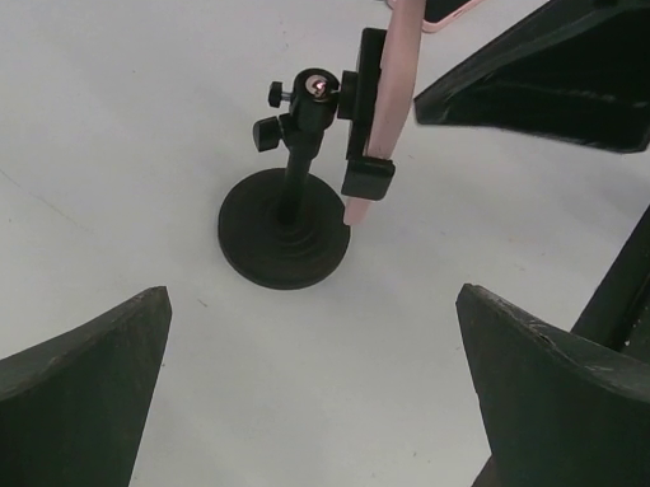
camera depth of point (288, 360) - 38.2 cm
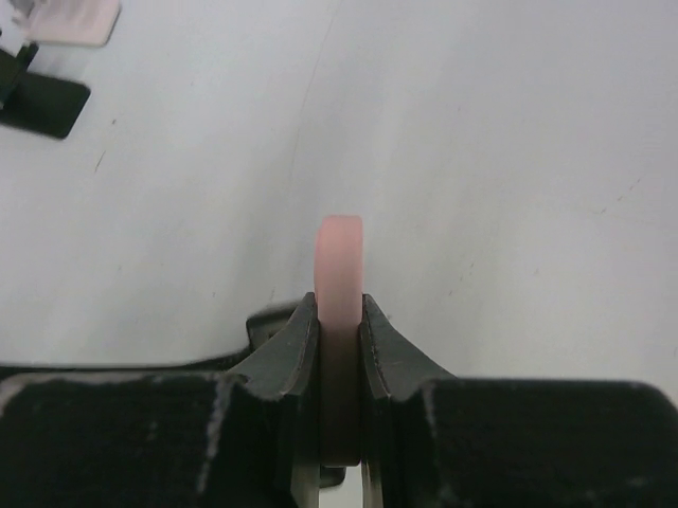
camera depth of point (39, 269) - 40.0 cm
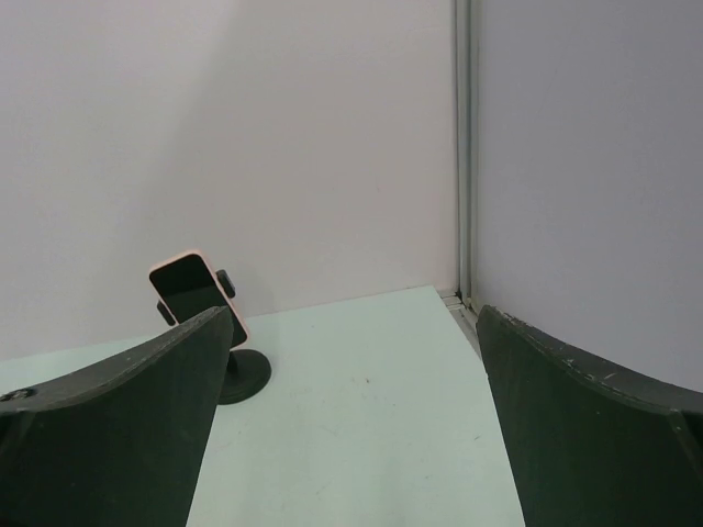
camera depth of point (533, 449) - 10.5 cm
